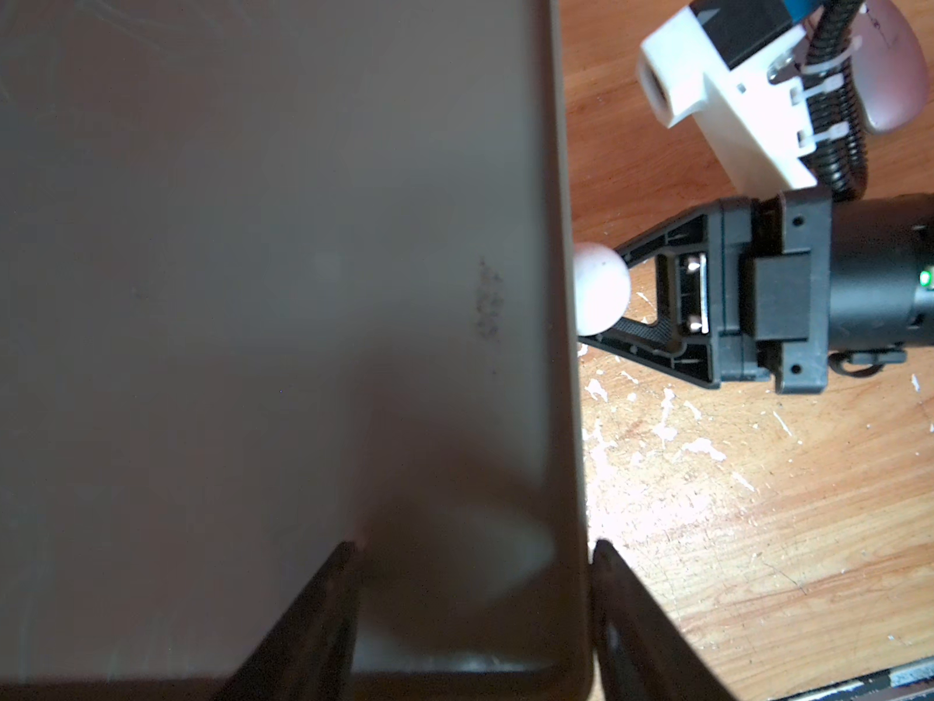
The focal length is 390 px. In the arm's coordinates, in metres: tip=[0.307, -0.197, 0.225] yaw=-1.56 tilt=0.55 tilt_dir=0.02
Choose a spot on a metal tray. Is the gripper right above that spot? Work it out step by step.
Metal tray: at (239, 346)
Spot straight below the gripper: (472, 559)
Gap right in the image ~ -0.061 m
Gap up in the image ~ 0.050 m
Image right, in the arm's axes = (cos(yaw), sin(yaw)) = (cos(-1.56), sin(-1.56)) = (0.011, -1.000)
Image up, in the arm's axes = (-sin(yaw), cos(yaw)) = (1.000, 0.011)
Move = gap right * image right + gap up * image up = -0.061 * (0.011, -1.000) + 0.050 * (1.000, 0.011) = (0.049, 0.062) m
New position = tip + move = (0.307, -0.197) + (0.049, 0.062) = (0.356, -0.135) m
Distance to move = sqrt(0.049**2 + 0.062**2) = 0.079 m
Lined up (within 0.02 m)? 0.079 >= 0.02, so no
